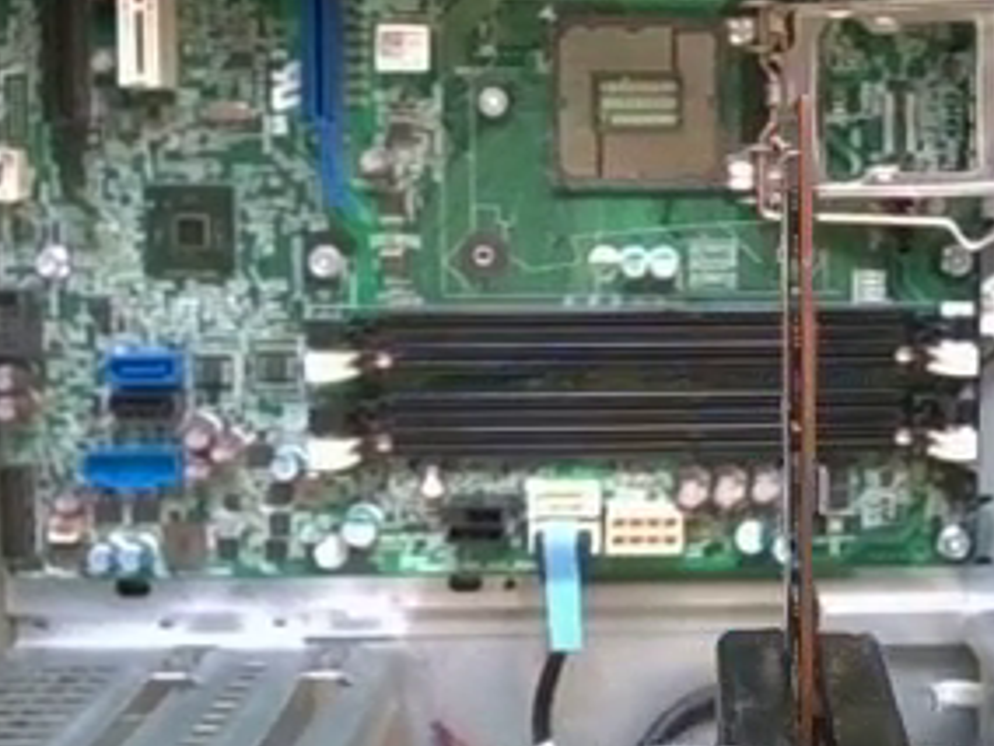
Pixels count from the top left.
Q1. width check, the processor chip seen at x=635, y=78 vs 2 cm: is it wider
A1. Yes.

